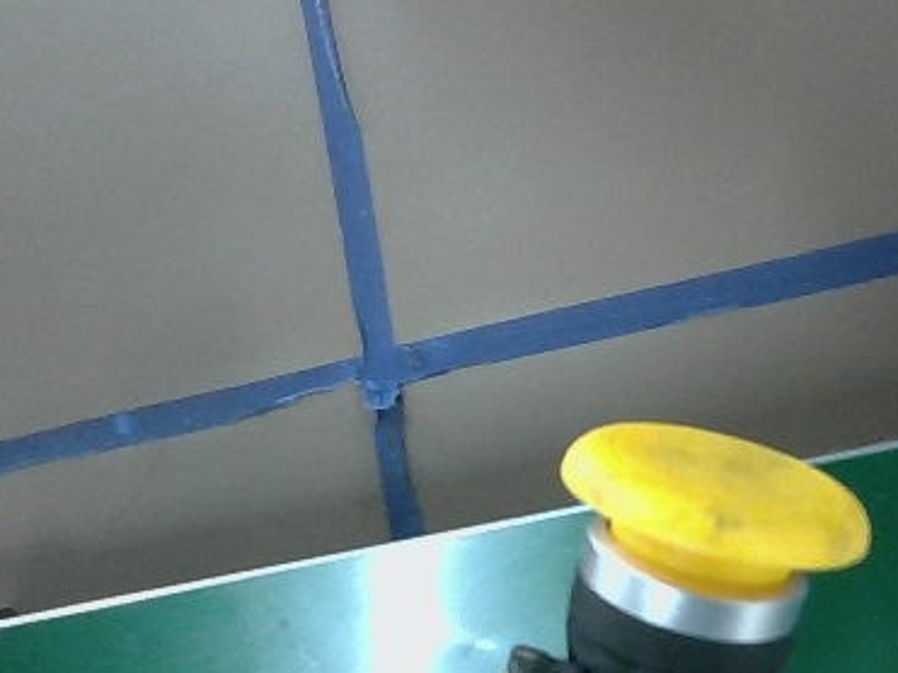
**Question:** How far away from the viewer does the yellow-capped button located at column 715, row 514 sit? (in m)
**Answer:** 0.143 m

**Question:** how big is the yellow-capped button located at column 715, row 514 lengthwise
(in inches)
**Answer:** 1.6 in

